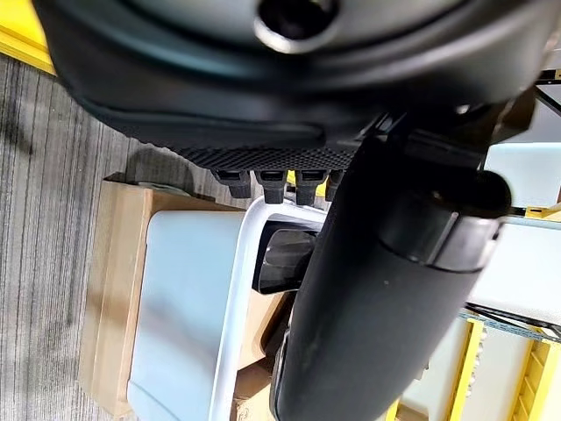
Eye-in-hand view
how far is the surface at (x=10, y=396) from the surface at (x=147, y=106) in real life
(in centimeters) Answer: Roughly 81.3 centimeters
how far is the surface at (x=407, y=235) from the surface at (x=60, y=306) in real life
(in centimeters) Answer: Roughly 77.8 centimeters
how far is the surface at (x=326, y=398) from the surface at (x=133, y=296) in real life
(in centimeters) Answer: Roughly 60.8 centimeters
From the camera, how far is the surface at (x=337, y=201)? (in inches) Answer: Roughly 2.5 inches
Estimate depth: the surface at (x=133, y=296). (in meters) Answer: Roughly 0.561 meters
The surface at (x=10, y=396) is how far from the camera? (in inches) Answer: Roughly 20.6 inches
